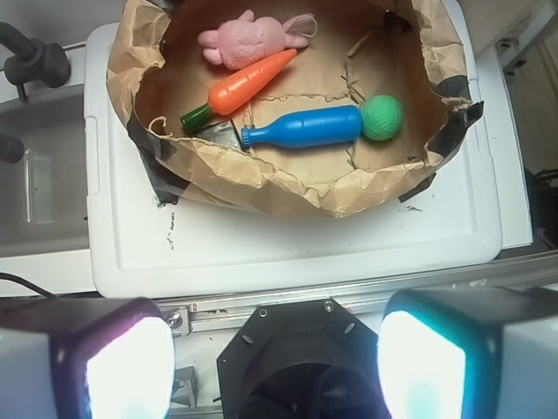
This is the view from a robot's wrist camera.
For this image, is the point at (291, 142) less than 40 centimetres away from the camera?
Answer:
yes
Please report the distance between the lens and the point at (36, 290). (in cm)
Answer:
29.4
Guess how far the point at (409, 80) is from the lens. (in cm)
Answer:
29.0
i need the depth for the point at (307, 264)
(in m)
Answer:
0.291
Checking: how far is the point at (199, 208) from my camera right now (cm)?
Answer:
29.3
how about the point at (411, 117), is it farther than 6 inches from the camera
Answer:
yes
